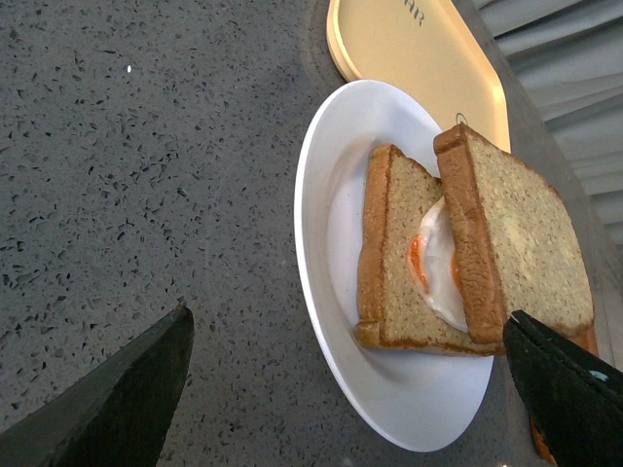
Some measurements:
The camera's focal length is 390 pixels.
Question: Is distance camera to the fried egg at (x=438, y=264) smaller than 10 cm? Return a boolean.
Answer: false

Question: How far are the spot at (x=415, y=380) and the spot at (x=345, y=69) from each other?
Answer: Roughly 18.7 cm in a straight line.

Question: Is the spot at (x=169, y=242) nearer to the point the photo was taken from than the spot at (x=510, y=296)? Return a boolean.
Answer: true

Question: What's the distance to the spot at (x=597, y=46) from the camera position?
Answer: 55.8 cm or so.

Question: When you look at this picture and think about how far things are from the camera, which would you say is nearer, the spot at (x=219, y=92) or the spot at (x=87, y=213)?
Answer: The nearer one is the spot at (x=87, y=213).

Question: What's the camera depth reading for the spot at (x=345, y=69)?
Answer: I'd say 23.9 cm.

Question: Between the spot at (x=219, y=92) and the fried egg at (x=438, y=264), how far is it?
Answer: The distance is about 14.1 cm.

